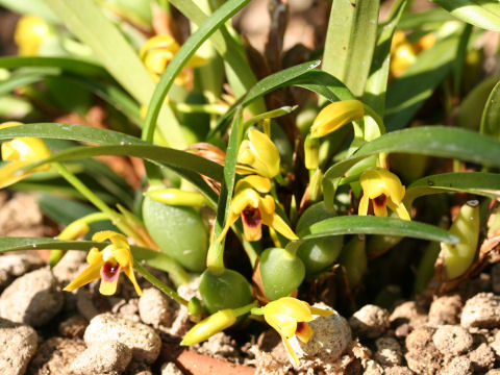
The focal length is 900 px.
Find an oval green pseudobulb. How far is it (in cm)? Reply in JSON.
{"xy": [177, 232], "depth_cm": 25.9}
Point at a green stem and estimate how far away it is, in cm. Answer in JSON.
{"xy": [93, 198], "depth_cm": 26.4}
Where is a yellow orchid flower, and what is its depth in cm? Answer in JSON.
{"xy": [255, 209], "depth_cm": 23.0}
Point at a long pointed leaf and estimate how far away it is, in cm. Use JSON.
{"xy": [378, 228], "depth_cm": 20.8}
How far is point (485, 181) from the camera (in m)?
0.233
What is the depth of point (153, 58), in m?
0.270
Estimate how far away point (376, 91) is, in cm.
26.1
